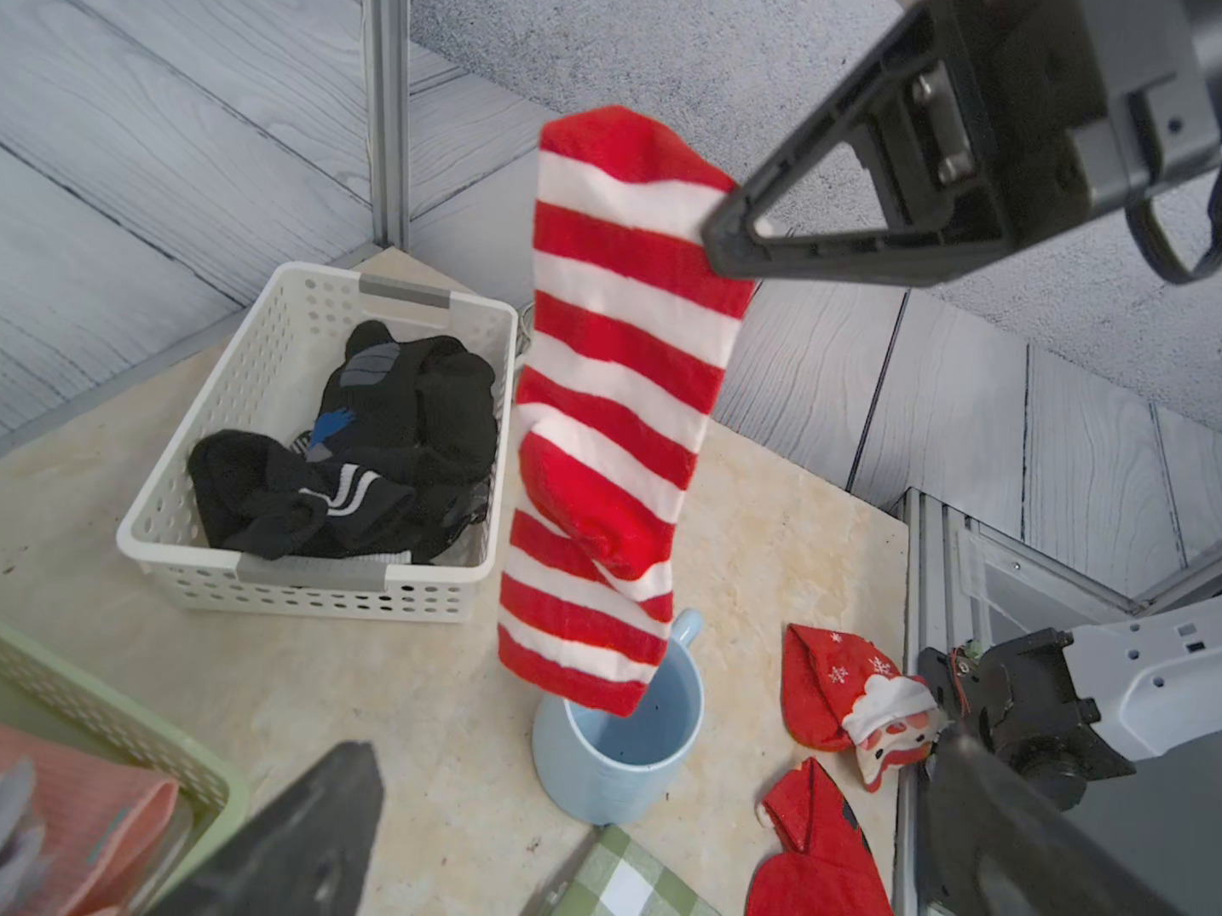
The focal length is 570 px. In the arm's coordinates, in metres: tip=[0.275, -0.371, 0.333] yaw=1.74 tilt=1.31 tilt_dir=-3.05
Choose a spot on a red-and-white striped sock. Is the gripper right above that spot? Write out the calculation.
Red-and-white striped sock: pixel (638, 317)
Spot straight below the gripper: below the picture
Gap right in the picture ≈ 0.000 m
Gap up in the picture ≈ 0.125 m
Picture right, in the arm's axes = (cos(yaw), sin(yaw)) = (cos(1.74), sin(1.74)) = (-0.168, 0.986)
Picture up, in the arm's axes = (-sin(yaw), cos(yaw)) = (-0.986, -0.168)
Move = gap right · picture right + gap up · picture up = 0.000 · (-0.168, 0.986) + 0.125 · (-0.986, -0.168) = (-0.123, -0.021) m
Goal = tip + move = (0.275, -0.371) + (-0.123, -0.021) = (0.152, -0.392) m
Length of the move = √((-0.123)² + (-0.021)²) = 0.125 m
Lined up (within 0.02 m)? 0.125 ≥ 0.02, so no
